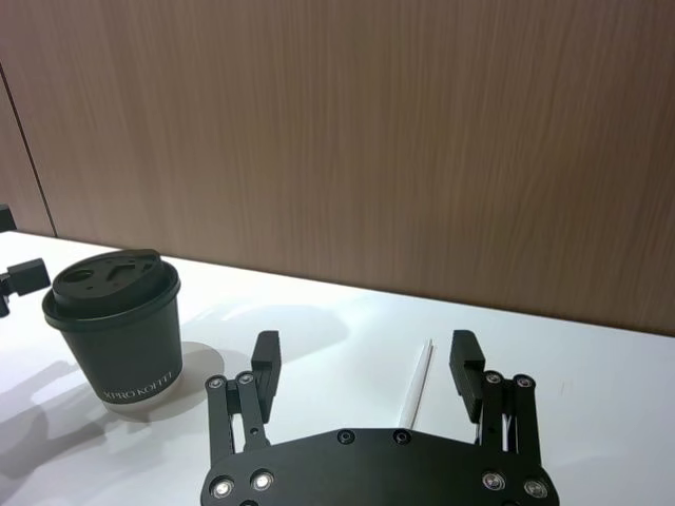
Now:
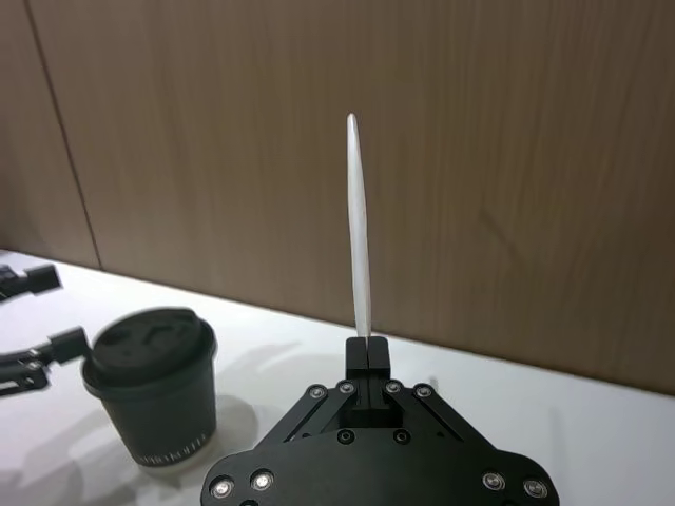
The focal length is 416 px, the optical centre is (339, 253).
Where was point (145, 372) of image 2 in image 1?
[108, 303]
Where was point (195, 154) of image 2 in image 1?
[151, 110]
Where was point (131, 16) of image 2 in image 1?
out of view
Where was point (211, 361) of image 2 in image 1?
[175, 296]
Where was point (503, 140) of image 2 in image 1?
[451, 87]
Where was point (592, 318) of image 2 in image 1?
[534, 256]
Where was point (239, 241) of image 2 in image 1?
[200, 200]
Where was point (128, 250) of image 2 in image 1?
[84, 215]
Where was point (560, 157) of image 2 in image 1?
[503, 102]
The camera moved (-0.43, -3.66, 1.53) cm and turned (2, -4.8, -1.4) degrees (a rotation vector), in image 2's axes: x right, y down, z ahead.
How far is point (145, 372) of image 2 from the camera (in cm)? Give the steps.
Same point in image 1: (108, 303)
Lens distortion: small
With the camera's turn undone = (108, 303) rotated by (-2, 4.8, 1.4) degrees = (150, 310)
Disparity in y = 310 − 372 = -62 px
Pixels from centre = 310 − 253 = 57 px
Depth = (focal length × move down − pixels from centre × move ahead) ÷ disparity = (416 × (-3.66) − 57 × 1.53) ÷ (-62) = (-1522.56 − 87.21) ÷ (-62) = -1609.77 ÷ (-62) = 26.0 cm
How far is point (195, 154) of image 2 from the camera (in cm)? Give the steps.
Same point in image 1: (151, 110)
Lens distortion: small
With the camera's turn undone = (151, 110) rotated by (-2, 4.8, 1.4) degrees = (197, 126)
Disparity in y = 126 − 154 = -28 px
Pixels from centre = 126 − 253 = -127 px
Depth = (focal length × move down − pixels from centre × move ahead) ÷ disparity = (416 × (-3.66) − (-127) × 1.53) ÷ (-28) = (-1522.56 − (-194.31)) ÷ (-28) = -1328.25 ÷ (-28) = 47.4 cm
